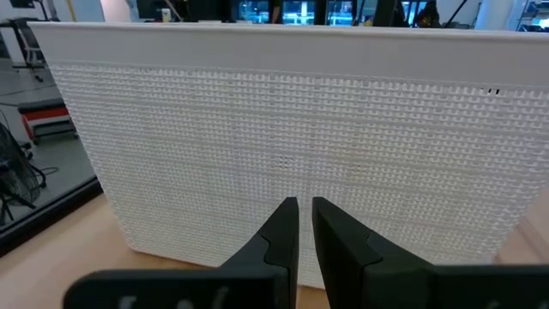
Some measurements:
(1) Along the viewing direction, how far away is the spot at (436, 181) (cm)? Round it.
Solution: 17 centimeters
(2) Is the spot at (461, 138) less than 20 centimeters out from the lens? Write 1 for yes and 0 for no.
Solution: 1
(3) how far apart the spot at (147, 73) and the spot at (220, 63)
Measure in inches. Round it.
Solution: 2 inches
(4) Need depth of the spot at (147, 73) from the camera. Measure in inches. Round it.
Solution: 7 inches
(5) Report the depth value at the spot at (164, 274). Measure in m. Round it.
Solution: 0.04 meters
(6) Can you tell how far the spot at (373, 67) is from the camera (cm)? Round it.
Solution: 15 centimeters
